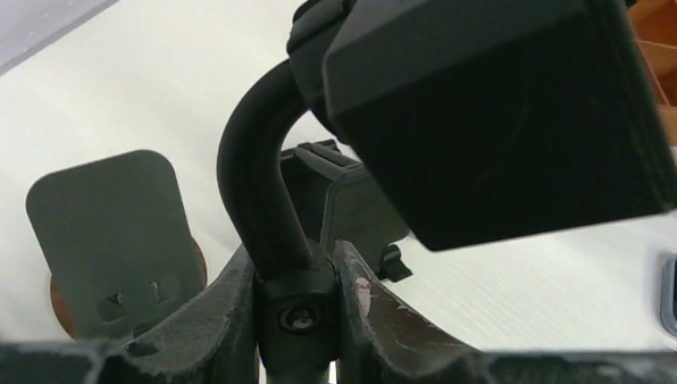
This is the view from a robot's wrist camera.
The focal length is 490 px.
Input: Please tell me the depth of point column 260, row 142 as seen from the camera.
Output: Seen from the camera, point column 260, row 142 lies at a depth of 4.0 in.
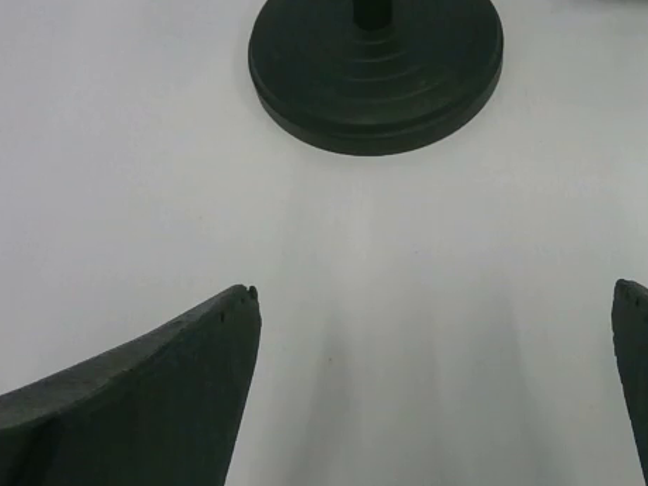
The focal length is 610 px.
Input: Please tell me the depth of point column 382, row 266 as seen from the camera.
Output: Seen from the camera, point column 382, row 266 lies at a depth of 8.8 in.
